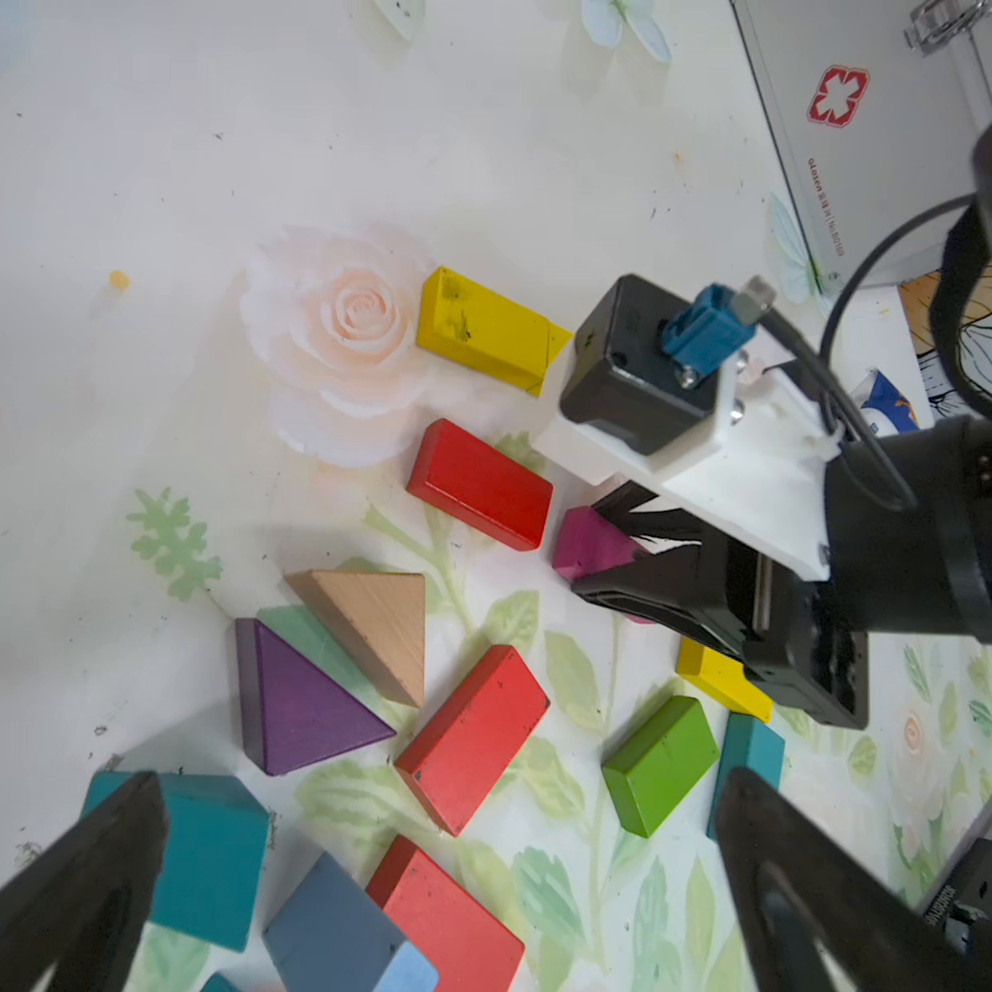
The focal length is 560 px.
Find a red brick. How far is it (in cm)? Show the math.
Position in the image: (468, 741)
Edge pixels: (422, 803), (528, 669)
Size in the image = √((528 − 422)² + (803 − 669)²) = 171 px
Actual size ≈ 6.1 cm
Distance from the camera = focal length × actual size ÷ size in the image = 560 × 6.1 ÷ 171 = 20.0 cm
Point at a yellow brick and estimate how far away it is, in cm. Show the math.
Position in the image: (479, 329)
Edge pixels: (470, 367), (504, 298)
Size in the image = √((504 − 470)² + (367 − 298)²) = 77 px
Actual size ≈ 3.4 cm
Distance from the camera = focal length × actual size ÷ size in the image = 560 × 3.4 ÷ 77 = 24.7 cm
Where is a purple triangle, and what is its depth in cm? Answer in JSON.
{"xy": [307, 720], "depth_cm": 16.5}
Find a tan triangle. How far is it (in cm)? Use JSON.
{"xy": [368, 609], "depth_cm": 18.2}
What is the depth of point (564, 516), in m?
0.267
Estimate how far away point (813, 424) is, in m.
0.176
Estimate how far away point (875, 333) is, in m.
0.493
